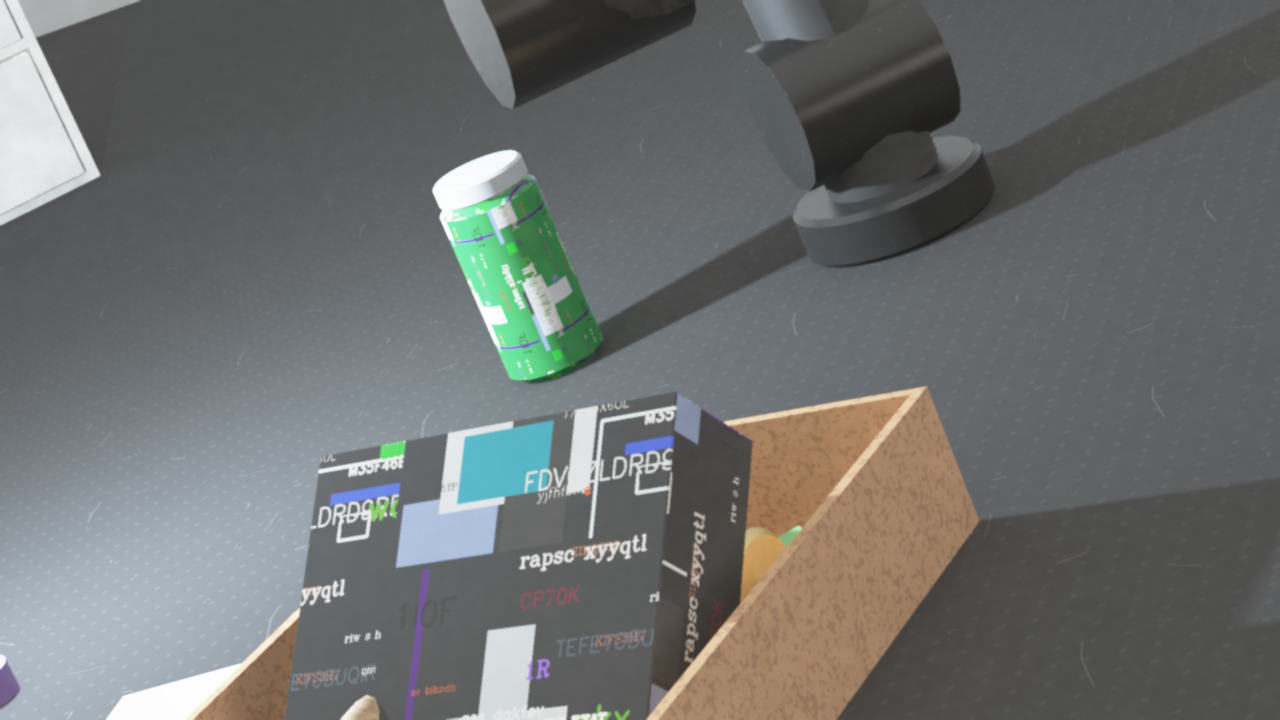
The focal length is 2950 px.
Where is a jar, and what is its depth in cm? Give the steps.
Position in the image: (517, 268)
Edges: (472, 162), (564, 374)
Span in pixels = √((564 - 472)² + (374 - 162)²) = 231 px
Actual span ≈ 14.9 cm
Distance = focal length · actual span / span in pixels = 2950 · 14.9 / 231 = 190.3 cm
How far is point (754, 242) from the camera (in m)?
2.026
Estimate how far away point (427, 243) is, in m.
2.377
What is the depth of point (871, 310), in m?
1.799
